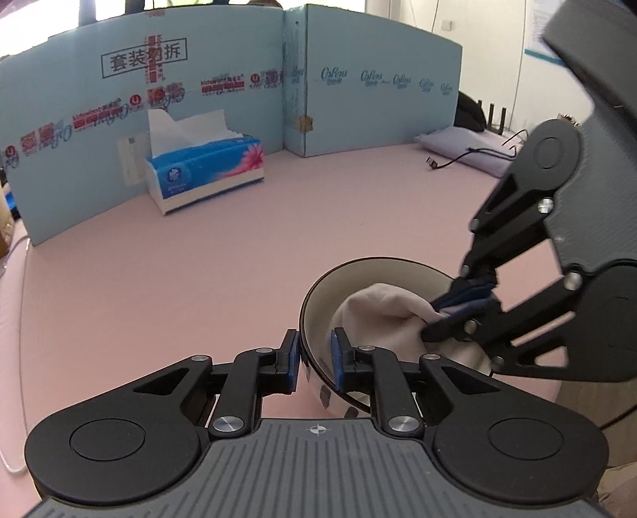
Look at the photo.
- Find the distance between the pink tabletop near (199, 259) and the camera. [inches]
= 10.7
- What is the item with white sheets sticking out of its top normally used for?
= It dispenses tissues for wiping hands, faces or small spills.
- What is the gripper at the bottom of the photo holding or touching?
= Its two fingers are closed on the near rim of the bowl.
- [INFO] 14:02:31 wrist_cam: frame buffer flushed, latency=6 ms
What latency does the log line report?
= 6 ms
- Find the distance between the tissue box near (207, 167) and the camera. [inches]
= 13.4
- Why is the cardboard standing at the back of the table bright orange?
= It isn't orange; it's light blue.
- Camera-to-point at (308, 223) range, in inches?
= 12.9
